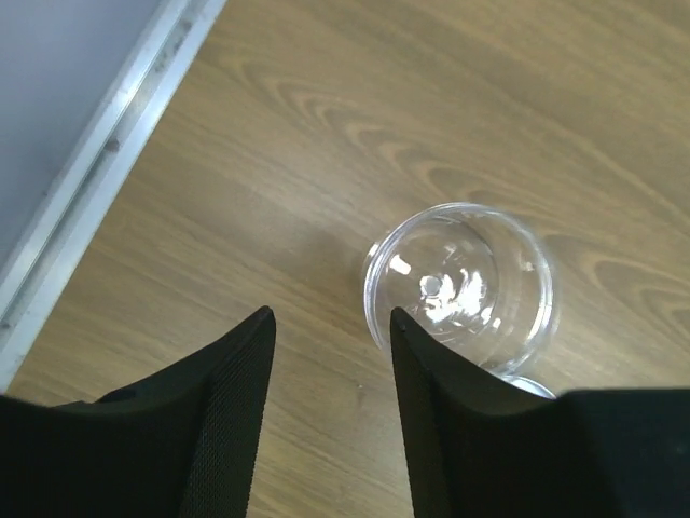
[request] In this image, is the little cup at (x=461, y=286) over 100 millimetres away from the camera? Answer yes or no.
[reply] yes
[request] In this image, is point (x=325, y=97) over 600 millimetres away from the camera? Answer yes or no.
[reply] no
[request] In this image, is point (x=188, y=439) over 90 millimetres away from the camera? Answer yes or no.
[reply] no
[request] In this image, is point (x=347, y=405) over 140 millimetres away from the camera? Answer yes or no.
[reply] yes
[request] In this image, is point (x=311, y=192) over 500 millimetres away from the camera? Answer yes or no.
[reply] no
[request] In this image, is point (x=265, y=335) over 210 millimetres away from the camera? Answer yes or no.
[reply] no
